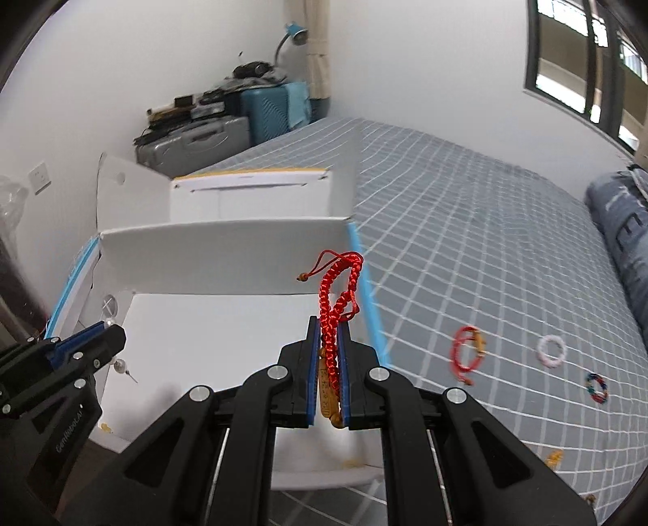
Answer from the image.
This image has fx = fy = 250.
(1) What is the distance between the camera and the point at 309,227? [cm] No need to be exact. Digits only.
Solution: 26
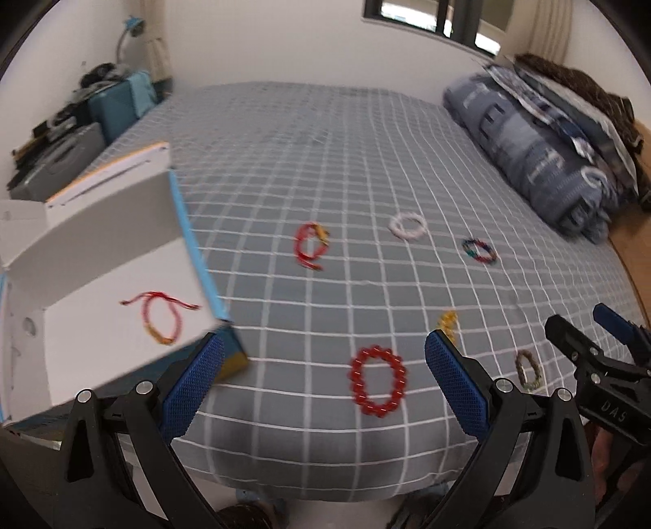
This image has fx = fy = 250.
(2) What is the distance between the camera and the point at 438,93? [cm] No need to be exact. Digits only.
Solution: 93
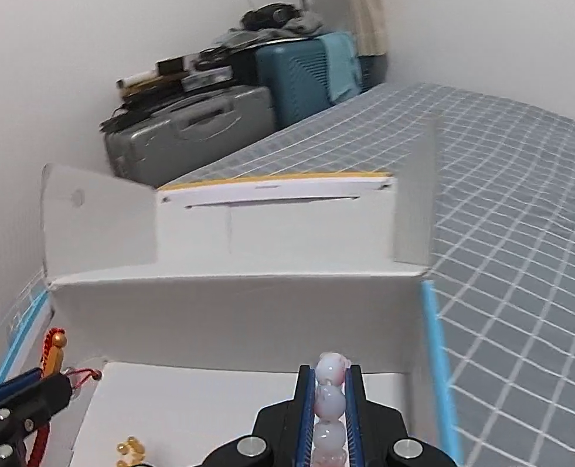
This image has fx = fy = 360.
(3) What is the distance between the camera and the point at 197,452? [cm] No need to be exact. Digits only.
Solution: 26
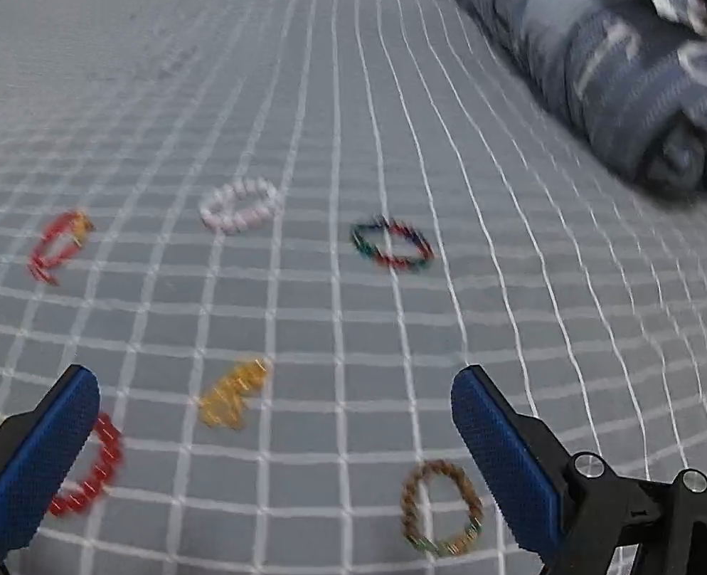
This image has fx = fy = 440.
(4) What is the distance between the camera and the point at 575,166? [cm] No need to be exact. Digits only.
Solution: 55
